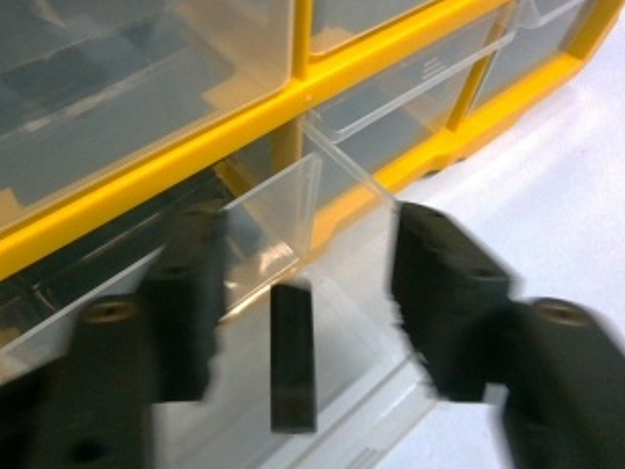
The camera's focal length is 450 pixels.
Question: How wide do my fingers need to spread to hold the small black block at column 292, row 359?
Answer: 1.7 cm.

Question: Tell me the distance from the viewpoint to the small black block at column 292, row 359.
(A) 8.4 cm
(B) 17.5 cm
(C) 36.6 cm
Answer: B

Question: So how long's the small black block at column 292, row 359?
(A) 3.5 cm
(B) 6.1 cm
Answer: B

